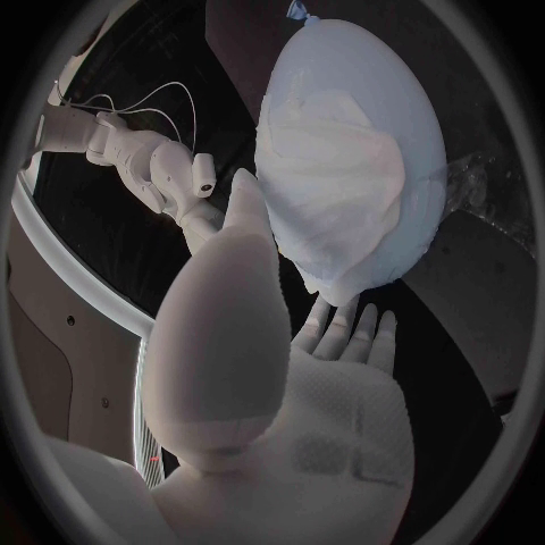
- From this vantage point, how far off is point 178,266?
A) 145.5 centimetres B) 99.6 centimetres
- B) 99.6 centimetres
